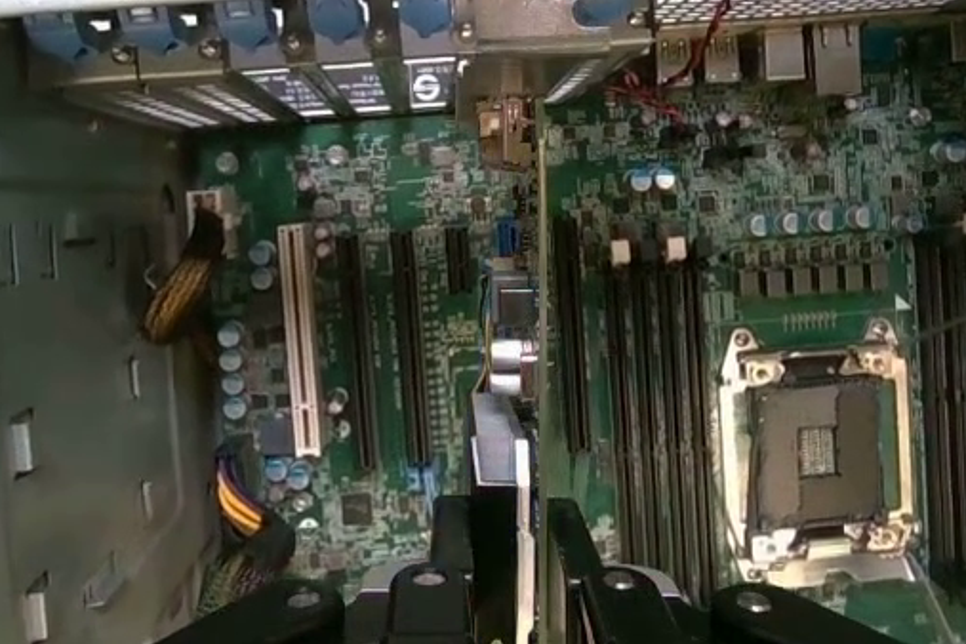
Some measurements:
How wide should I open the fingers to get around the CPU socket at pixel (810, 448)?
76 mm
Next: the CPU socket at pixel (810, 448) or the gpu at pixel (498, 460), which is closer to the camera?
the gpu
